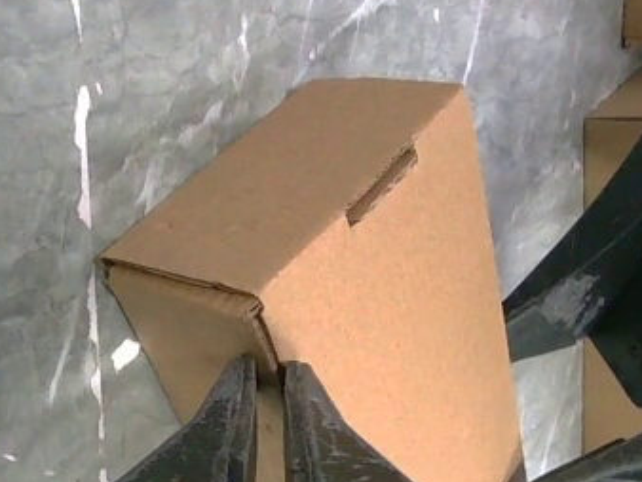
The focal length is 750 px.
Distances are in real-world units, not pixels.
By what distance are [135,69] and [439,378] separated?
4.35 inches

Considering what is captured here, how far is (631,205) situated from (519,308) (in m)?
0.052

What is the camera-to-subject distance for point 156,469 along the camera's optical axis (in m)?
0.091

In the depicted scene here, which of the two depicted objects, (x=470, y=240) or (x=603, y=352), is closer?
(x=470, y=240)

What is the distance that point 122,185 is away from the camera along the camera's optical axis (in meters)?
0.172

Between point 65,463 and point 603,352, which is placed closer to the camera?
point 65,463

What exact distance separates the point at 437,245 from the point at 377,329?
3.1 cm

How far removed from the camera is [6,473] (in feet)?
0.506

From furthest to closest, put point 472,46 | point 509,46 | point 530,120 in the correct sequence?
1. point 530,120
2. point 509,46
3. point 472,46

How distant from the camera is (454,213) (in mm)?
195

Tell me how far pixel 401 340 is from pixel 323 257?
0.039 metres

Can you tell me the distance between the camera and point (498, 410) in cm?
23.7

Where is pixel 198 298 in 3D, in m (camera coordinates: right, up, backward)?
(-0.025, -0.012, -0.148)

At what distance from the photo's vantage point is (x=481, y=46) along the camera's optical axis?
318 mm

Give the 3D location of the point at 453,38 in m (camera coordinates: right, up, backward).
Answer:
(0.051, 0.078, -0.297)

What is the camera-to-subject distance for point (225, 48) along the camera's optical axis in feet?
0.640

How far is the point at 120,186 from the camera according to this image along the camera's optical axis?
172 mm

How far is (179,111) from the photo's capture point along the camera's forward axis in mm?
184

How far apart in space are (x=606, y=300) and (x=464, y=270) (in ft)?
0.386

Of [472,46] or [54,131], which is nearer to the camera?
[54,131]

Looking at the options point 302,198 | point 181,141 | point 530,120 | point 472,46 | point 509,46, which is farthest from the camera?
point 530,120

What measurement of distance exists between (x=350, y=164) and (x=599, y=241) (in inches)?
5.31

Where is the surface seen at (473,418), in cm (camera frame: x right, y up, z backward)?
(4.6, -5.3, -22.3)
